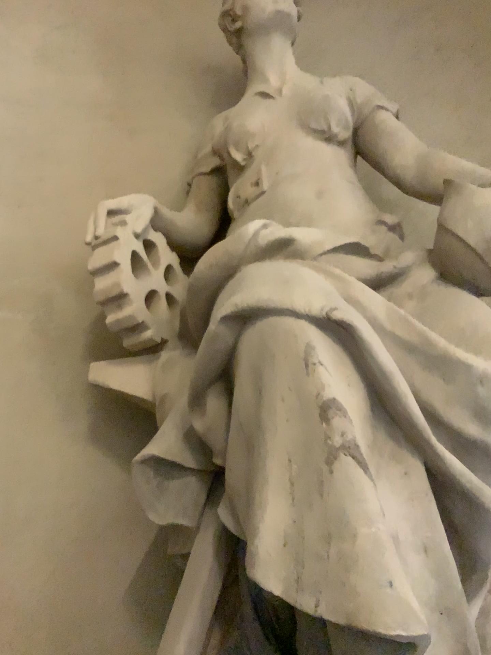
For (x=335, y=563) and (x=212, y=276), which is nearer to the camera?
(x=335, y=563)

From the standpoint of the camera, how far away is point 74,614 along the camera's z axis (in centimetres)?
196

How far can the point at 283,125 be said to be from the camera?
7.39 ft

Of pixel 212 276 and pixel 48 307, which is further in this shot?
pixel 48 307

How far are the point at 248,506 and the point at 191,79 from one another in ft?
8.47

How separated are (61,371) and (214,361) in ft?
3.59

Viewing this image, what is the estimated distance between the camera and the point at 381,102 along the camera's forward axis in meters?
2.32

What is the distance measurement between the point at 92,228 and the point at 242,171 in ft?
2.28

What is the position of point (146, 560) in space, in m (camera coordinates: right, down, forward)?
(-0.39, 0.90, 2.12)

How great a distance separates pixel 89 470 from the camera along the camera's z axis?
7.05ft

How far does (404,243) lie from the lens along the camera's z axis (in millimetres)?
2109

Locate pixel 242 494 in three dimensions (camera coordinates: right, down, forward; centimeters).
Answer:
(-1, 37, 122)

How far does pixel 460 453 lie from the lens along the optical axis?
136 cm

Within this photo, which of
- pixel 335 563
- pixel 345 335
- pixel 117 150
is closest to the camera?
pixel 335 563

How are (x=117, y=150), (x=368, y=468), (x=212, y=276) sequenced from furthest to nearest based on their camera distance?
(x=117, y=150)
(x=212, y=276)
(x=368, y=468)

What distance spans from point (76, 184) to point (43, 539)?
1.51 m

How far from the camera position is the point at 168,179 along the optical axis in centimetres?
281

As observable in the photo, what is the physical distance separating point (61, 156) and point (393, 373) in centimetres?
199

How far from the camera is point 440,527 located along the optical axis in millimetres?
1229

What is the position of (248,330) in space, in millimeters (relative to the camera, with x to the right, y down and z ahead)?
(4, 10, 1256)

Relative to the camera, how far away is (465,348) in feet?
4.57

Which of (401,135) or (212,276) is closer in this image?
(212,276)

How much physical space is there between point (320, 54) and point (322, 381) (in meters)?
2.82
